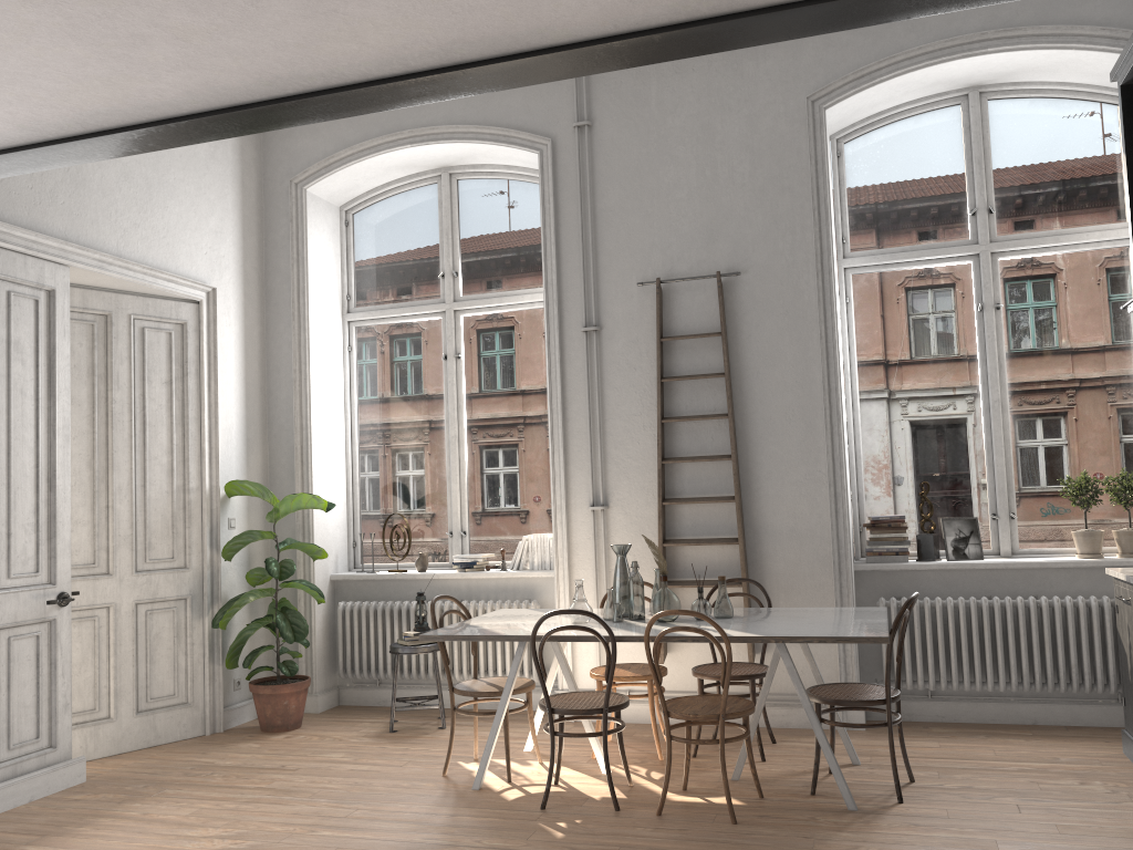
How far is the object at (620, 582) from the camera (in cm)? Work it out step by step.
Edge pixels: (620, 543), (622, 620)
Actual size ≈ 40.8 cm
Size in the image = sqrt((622 - 620)^2 + (620 - 543)^2) = 77 px
Focal length ≈ 980 px
Distance = focal length * actual size / size in the image = 980 * 40.8 / 77 = 519.3 cm
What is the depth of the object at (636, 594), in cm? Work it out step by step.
Edge pixels: (636, 561), (638, 620)
Actual size ≈ 30.9 cm
Size in the image = sqrt((638 - 636)^2 + (620 - 561)^2) = 59 px
Distance = focal length * actual size / size in the image = 980 * 30.9 / 59 = 513.3 cm
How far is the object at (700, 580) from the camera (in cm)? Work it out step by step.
Edge pixels: (705, 565), (704, 614)
Actual size ≈ 25.0 cm
Size in the image = sqrt((705 - 704)^2 + (614 - 565)^2) = 49 px
Distance = focal length * actual size / size in the image = 980 * 25.0 / 49 = 500.0 cm
